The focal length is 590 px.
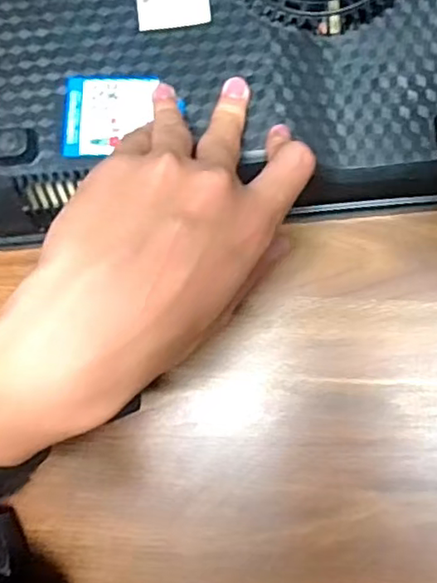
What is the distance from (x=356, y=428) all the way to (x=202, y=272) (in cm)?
16.9

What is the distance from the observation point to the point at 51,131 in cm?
33.8

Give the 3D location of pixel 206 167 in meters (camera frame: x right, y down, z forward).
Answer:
(-0.005, -0.051, 0.239)

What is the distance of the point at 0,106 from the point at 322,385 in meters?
0.246

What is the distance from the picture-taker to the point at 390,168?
0.320 m

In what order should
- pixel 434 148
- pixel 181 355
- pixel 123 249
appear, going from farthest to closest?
1. pixel 434 148
2. pixel 181 355
3. pixel 123 249

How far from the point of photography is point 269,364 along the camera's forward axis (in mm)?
357

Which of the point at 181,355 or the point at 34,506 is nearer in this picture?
the point at 181,355

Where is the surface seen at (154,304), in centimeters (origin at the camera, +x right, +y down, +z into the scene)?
(-2.3, 0.4, 22.4)

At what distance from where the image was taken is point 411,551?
0.336 meters

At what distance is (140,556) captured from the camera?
1.190ft

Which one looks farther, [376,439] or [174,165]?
[376,439]

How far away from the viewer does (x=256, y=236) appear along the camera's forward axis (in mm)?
248

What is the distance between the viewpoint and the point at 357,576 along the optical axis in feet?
1.115

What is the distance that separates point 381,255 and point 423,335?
5.4 cm

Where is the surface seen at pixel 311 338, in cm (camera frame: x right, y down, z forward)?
(5.7, 2.8, 35.5)

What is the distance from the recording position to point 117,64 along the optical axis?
1.090 feet

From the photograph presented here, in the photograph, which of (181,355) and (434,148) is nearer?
(181,355)

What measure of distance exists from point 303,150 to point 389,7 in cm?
12.8

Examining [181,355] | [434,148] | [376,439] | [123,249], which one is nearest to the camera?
[123,249]

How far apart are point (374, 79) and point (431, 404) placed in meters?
0.192

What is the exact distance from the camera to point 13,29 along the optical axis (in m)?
0.345

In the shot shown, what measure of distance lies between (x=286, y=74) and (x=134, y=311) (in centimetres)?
17.8
